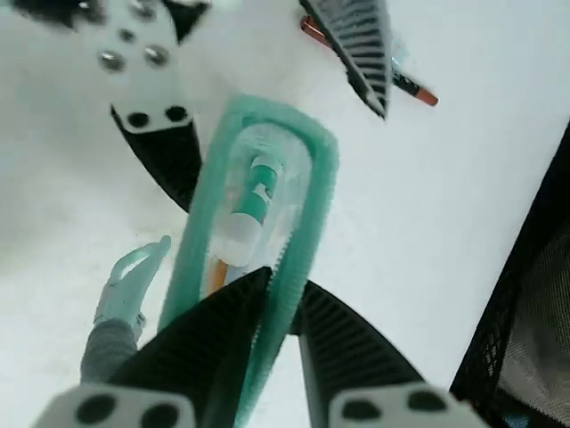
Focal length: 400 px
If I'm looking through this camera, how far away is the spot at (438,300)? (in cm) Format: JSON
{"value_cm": 45.0}

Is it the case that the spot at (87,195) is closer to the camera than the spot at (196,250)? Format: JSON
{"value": false}

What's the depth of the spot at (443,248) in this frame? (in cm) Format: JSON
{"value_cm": 42.9}

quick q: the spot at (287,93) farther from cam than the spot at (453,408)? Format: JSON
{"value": true}

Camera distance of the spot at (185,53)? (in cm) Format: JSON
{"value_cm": 26.3}

